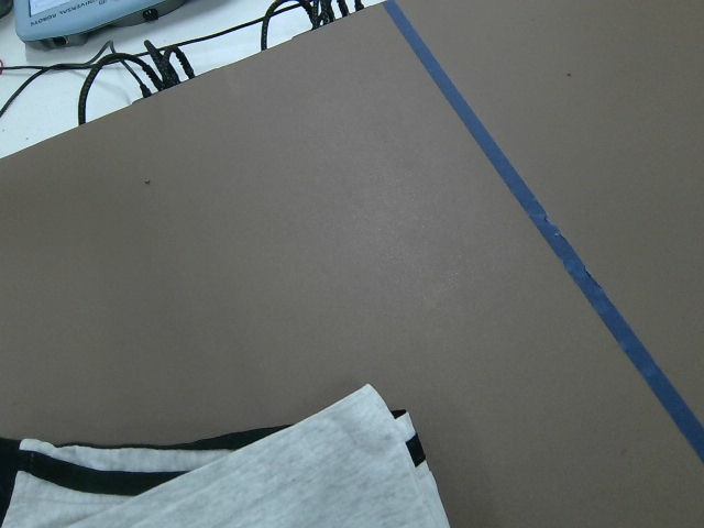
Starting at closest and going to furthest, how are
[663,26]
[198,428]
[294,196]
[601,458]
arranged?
[601,458], [198,428], [294,196], [663,26]

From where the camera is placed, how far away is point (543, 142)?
12.69 inches

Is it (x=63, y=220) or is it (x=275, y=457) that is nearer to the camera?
(x=275, y=457)

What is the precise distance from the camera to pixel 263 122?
362 millimetres

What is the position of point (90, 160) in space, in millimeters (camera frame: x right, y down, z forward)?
(-190, -74, 367)

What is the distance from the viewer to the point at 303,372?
0.276m

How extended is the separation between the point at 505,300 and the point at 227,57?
0.424 meters

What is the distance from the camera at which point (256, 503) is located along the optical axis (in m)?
0.249

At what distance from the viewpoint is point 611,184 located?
303mm

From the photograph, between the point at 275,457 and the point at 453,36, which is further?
the point at 453,36

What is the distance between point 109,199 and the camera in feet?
1.142

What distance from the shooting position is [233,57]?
547 mm

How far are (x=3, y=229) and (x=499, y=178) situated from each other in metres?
0.334

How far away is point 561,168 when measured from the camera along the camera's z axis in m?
0.312

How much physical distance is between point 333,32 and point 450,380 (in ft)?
0.917

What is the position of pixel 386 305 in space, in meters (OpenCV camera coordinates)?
(0.019, 0.024, 0.287)

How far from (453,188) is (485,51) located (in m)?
0.121

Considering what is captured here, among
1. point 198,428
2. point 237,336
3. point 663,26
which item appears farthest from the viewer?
point 663,26

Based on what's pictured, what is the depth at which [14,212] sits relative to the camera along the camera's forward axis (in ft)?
1.160

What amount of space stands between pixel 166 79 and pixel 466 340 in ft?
1.102

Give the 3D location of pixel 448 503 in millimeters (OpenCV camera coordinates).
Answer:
(45, 113, 239)

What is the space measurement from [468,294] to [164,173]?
0.221m
